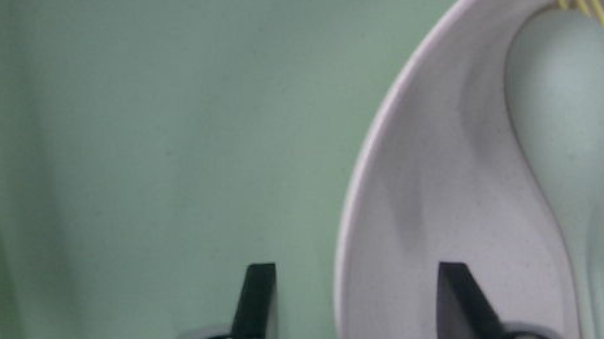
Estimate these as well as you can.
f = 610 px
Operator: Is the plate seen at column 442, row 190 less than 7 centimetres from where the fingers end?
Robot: yes
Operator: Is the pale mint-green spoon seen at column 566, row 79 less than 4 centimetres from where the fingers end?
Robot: no
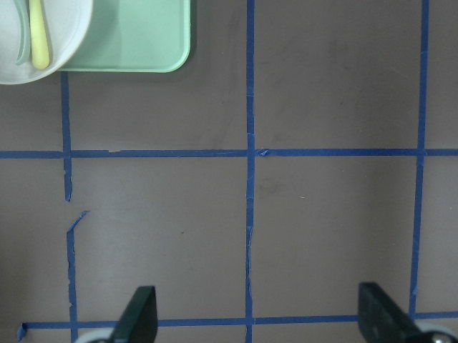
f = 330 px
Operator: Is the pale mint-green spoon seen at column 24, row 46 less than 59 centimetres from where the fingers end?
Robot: yes
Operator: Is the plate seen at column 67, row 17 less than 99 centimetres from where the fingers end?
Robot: yes
